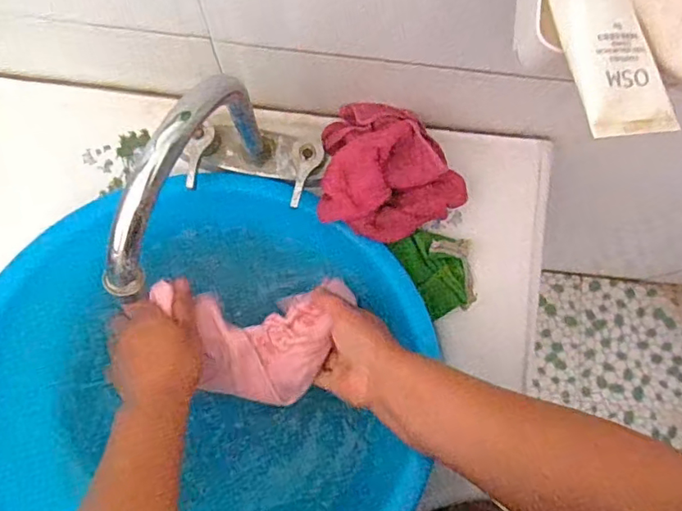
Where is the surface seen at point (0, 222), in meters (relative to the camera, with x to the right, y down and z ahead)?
(-0.331, -0.033, 0.520)

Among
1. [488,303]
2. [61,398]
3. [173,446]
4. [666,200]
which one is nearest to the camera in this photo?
[173,446]

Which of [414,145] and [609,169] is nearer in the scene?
[414,145]

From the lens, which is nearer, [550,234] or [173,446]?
[173,446]

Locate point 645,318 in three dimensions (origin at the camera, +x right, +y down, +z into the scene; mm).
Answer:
(749, 152, 1324)

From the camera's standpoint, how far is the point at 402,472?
49.4 cm

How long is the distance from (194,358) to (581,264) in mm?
1214

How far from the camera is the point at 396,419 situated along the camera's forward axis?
41.2cm

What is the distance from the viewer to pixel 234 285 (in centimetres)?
55.9

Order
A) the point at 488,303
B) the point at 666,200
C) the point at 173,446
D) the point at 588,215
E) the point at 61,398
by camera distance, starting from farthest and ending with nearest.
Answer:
the point at 588,215 → the point at 666,200 → the point at 488,303 → the point at 61,398 → the point at 173,446

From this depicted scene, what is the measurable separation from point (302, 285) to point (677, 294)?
116.6cm

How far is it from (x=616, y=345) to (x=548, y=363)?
0.179 meters

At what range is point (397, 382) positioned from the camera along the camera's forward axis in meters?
0.412

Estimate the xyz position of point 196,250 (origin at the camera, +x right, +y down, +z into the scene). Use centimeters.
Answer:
(-15.0, -0.6, 55.6)

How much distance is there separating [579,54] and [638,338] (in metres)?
1.263

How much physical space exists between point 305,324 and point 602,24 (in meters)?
0.344

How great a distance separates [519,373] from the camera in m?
0.530

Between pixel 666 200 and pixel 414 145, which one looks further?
pixel 666 200

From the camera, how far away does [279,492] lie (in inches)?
19.61

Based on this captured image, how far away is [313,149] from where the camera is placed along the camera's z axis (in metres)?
0.491

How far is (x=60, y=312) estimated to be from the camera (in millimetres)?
473

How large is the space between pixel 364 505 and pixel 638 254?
3.699ft

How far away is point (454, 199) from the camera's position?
0.496m
